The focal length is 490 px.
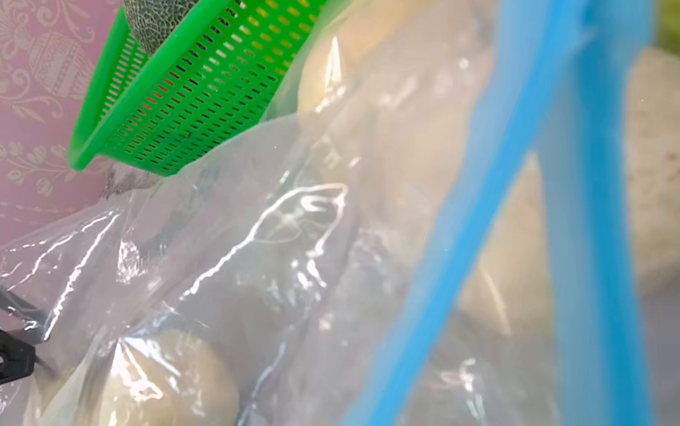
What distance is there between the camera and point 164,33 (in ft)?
0.993

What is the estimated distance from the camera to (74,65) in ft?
2.333

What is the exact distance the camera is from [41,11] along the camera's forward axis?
26.75 inches

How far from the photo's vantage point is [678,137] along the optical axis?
0.091m

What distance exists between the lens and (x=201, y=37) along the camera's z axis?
0.874ft

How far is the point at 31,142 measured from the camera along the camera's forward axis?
659 millimetres

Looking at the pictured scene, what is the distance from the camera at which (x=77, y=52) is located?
71.7 cm

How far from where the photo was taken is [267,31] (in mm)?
277
